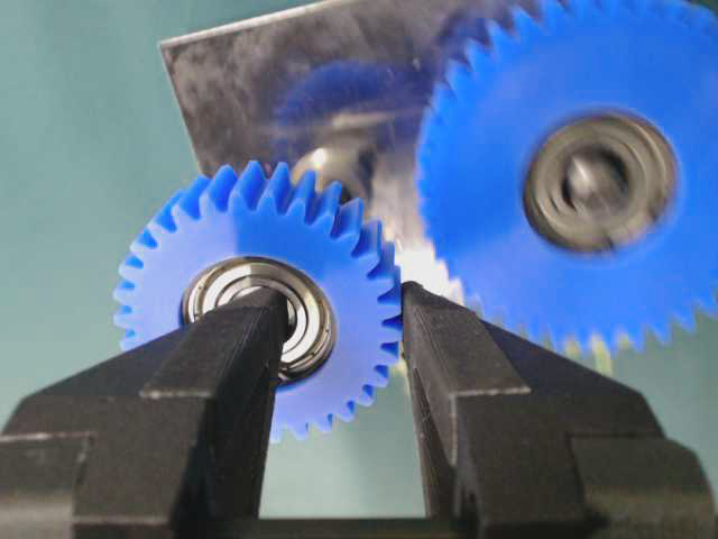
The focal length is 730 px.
pixel column 543, row 308 depth (from camera): 17 centimeters
larger camera distance pixel column 152, row 495 or pixel column 715, row 224: pixel column 715, row 224
pixel column 174, row 404 or pixel column 594, row 70 nearer camera: pixel column 174, row 404
distance camera to pixel column 148, row 161: 26 centimeters
pixel column 209, row 200 distance to camera: 16 centimeters
